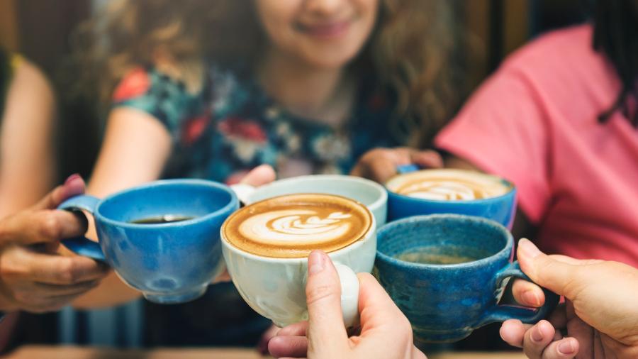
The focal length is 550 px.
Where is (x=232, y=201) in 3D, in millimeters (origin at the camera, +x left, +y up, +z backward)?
(69, -17, -436)

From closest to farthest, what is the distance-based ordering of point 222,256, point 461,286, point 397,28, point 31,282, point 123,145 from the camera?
point 461,286, point 222,256, point 31,282, point 123,145, point 397,28

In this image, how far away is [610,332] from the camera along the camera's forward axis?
1.22ft

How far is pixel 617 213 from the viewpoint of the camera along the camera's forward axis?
2.21ft

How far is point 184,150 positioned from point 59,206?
365 millimetres

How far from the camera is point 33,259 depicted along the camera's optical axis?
49 centimetres

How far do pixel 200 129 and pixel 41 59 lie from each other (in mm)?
250

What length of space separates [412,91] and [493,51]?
138 mm

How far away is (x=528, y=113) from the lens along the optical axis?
74 centimetres

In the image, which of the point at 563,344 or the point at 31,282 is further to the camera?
the point at 31,282

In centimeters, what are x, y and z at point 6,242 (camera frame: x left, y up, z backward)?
(28, -6, -49)

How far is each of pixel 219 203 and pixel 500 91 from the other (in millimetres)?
476

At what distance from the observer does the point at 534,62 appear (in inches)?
30.2

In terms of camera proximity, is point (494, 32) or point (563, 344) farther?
point (494, 32)

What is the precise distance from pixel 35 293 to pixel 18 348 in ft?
0.75

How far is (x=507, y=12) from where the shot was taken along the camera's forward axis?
82cm

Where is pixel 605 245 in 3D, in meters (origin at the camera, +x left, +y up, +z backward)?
(-0.36, -0.08, -0.68)

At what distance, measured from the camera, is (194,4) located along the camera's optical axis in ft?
2.79

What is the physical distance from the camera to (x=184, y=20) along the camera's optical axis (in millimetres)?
845

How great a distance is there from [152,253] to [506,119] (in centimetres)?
53

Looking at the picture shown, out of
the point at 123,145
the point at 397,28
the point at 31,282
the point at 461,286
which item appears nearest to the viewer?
the point at 461,286

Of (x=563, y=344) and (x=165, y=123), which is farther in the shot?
(x=165, y=123)

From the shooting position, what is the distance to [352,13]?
2.60 ft
